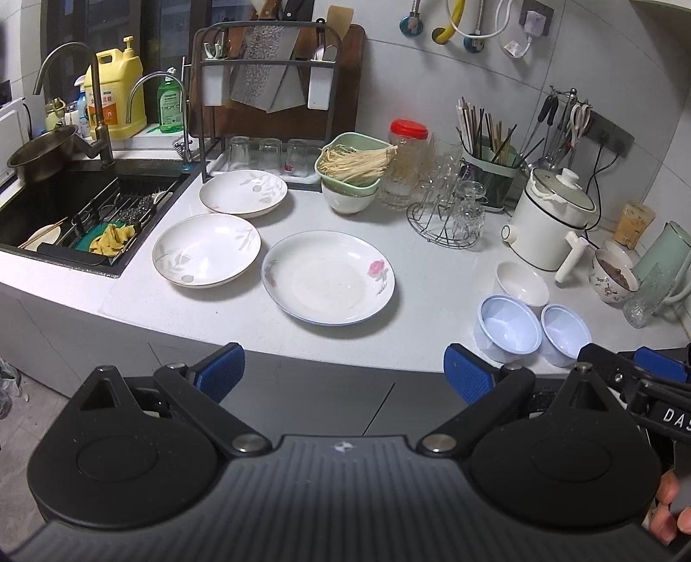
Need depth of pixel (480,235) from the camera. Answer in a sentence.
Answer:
It's 68.2 centimetres away.
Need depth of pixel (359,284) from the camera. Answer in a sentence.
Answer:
It's 50.7 centimetres away.
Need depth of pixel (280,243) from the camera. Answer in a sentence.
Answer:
It's 50.9 centimetres away.
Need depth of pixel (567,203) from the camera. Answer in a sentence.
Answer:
It's 51.4 centimetres away.
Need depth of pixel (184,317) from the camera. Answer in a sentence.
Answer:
It's 41.7 centimetres away.
